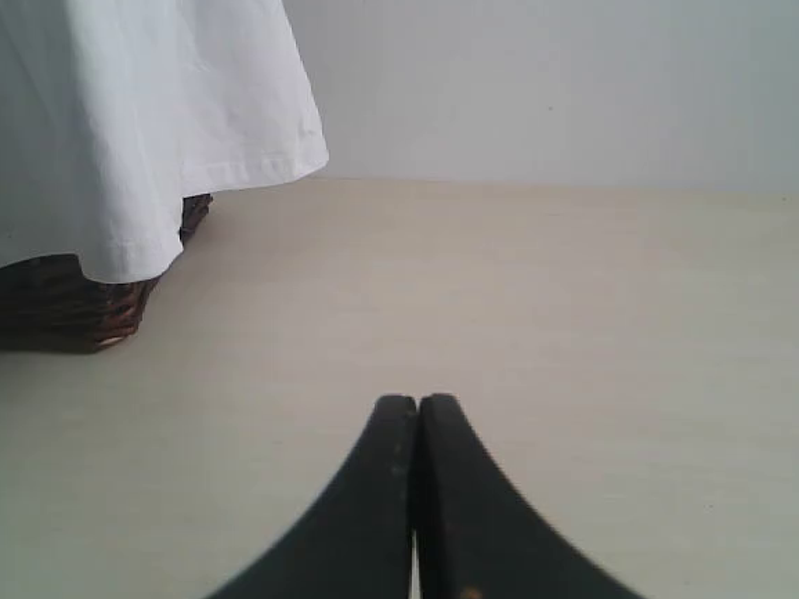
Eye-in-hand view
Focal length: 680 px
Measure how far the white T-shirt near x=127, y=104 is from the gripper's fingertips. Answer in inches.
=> 10.7
